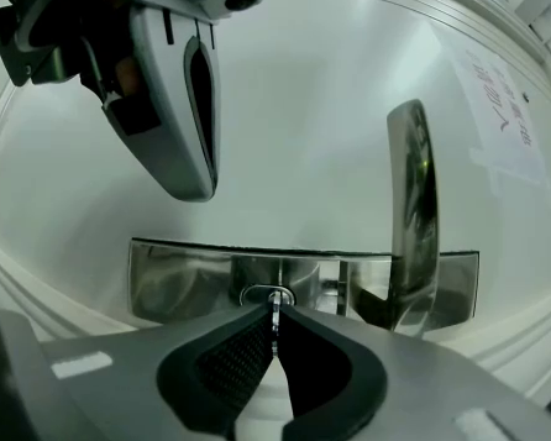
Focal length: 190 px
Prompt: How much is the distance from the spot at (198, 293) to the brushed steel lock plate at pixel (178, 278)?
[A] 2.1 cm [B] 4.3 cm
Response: A

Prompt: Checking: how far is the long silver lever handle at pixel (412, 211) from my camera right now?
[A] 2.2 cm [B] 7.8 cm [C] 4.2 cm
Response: B

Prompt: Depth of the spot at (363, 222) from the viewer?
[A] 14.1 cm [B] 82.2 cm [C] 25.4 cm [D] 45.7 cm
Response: A

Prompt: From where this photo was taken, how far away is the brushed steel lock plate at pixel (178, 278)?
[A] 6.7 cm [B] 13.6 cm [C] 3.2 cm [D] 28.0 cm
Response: B

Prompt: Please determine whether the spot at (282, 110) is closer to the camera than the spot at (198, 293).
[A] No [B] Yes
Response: A

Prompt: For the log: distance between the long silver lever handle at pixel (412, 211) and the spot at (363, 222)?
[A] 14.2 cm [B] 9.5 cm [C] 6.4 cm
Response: C

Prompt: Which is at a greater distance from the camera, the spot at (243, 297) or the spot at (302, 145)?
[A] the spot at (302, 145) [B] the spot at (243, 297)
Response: A

